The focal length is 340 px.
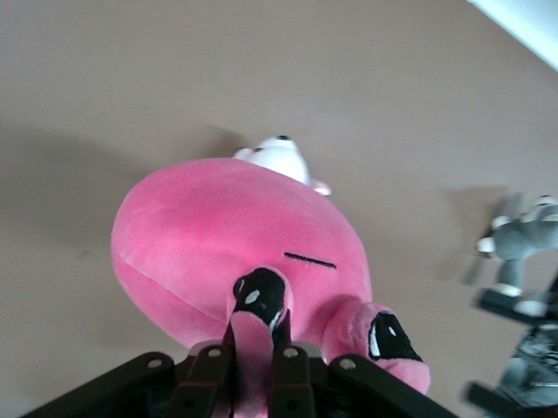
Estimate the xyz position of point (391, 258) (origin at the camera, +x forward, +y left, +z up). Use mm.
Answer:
(805, -260, -109)

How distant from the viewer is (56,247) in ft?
1.761

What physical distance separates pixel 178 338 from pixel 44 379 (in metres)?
0.587

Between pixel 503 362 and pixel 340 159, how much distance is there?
997 mm

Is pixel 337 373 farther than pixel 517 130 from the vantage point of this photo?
No

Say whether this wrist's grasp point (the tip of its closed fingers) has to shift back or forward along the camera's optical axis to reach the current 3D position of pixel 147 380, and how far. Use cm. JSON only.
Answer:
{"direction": "back", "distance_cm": 6.1}

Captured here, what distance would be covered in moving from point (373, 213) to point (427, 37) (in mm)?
373

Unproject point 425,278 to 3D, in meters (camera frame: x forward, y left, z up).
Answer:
(0.871, -0.373, -0.170)

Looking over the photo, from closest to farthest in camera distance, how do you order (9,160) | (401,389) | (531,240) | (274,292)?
1. (401,389)
2. (274,292)
3. (9,160)
4. (531,240)

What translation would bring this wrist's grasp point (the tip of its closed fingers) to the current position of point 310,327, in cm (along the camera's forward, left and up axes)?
(1.5, -2.6, 0.1)

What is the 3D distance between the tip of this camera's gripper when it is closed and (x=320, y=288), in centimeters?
4.3

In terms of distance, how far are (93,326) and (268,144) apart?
1.458ft

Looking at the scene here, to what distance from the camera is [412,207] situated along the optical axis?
785 mm

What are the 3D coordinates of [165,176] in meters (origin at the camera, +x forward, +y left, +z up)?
(0.213, 0.074, 0.023)

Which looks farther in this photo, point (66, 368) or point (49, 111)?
point (66, 368)

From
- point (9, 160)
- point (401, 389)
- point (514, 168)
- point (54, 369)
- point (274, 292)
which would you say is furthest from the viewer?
point (514, 168)

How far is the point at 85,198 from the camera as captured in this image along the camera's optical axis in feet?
1.748

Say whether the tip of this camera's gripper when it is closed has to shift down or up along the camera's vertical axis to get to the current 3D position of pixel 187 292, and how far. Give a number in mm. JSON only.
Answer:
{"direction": "up", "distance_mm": 21}

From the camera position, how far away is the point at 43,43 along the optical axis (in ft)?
1.504

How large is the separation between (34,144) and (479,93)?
2.856 ft

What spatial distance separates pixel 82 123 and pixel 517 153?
0.978 metres

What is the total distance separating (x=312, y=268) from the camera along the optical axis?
0.609 feet

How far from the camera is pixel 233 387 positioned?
0.126m

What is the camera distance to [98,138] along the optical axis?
0.515m

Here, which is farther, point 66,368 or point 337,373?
point 66,368

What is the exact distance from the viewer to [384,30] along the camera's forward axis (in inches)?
24.97

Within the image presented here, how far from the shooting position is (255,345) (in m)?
0.125
